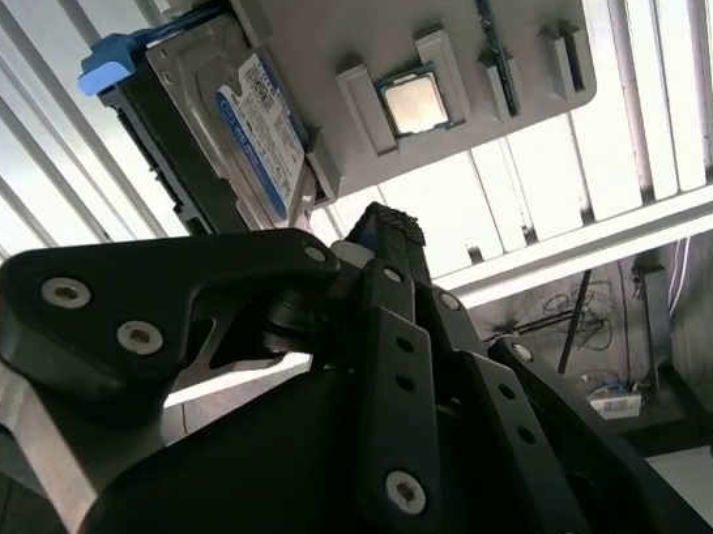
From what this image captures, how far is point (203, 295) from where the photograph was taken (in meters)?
0.088

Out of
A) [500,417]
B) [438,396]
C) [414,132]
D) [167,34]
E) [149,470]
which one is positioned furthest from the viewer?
[414,132]

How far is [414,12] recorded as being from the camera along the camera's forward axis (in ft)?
0.919

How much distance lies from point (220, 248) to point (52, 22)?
0.283m

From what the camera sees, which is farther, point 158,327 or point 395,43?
point 395,43

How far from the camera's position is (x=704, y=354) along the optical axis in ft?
4.801

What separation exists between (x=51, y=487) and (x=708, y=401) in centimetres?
190.6

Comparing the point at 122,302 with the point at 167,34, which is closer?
the point at 122,302

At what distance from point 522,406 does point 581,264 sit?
310 millimetres

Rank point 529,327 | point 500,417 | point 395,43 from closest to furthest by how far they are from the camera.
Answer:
point 500,417, point 395,43, point 529,327

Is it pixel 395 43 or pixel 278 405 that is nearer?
pixel 278 405

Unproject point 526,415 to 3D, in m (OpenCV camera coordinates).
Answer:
(0.030, 0.026, 0.091)

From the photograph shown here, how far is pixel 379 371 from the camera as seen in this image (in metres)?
0.082

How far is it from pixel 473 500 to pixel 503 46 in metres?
0.250

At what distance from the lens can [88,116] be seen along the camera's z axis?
1.063 feet

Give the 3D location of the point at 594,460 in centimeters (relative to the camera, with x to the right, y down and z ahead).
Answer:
(4.5, 3.7, 9.8)

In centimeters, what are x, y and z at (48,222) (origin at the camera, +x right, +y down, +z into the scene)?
(-21.9, -3.2, 36.5)

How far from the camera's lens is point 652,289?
130.0cm

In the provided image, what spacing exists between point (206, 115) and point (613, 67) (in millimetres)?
245

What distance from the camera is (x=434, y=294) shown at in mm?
128

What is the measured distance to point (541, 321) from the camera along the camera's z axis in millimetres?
1350

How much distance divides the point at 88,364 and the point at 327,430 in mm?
34

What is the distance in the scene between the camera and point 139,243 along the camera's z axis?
85 millimetres
